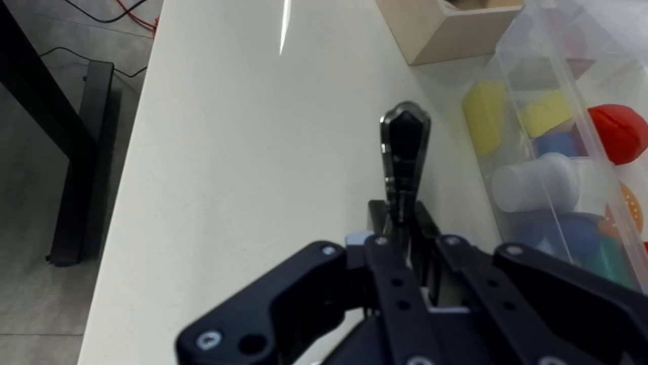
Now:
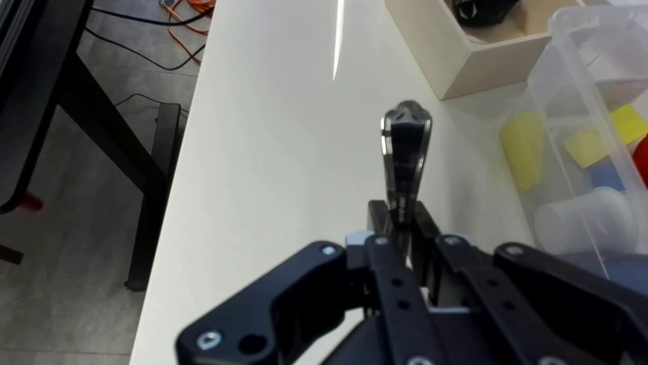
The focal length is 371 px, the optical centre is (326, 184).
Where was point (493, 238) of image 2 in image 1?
[453, 198]
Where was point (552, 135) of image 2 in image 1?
[515, 101]
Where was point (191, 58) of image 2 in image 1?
[126, 13]
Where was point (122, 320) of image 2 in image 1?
[43, 298]
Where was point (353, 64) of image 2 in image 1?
[326, 21]
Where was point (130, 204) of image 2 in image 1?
[52, 171]
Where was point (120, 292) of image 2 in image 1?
[41, 268]
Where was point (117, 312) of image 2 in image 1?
[37, 289]
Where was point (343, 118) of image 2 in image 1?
[316, 75]
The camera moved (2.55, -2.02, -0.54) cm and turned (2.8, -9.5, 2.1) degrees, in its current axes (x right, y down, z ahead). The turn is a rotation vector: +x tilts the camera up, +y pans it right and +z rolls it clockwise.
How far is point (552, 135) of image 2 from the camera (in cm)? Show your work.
Match in image 1: (515, 101)
Lens distortion: small
Corrected for the turn = (515, 101) rotated by (-2.8, 9.5, -2.1) degrees = (594, 103)
Parallax in x = 594 - 552 = 42 px
Pixels from centre = 594 - 326 = 268 px
Depth = (focal length * move right - pixels from centre * move ahead) / parallax = (371 * 2.55 - 268 * (-0.54)) / 42 = (946.05 - (-144.72)) / 42 = 1090.77 / 42 = 26.0 cm
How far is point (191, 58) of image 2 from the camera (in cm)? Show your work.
Match in image 1: (126, 13)
Lens distortion: small
Corrected for the turn = (126, 13) rotated by (-2.8, 9.5, -2.1) degrees = (197, 51)
Parallax in y = 51 - 58 = -7 px, too small to triangulate
Depth ~ 135.5 cm
